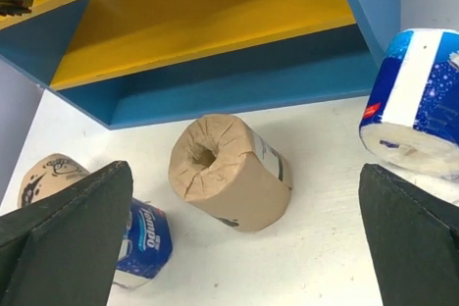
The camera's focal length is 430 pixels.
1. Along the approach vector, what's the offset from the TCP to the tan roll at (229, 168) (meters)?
0.159 meters.
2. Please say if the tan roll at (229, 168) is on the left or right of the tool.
Left.
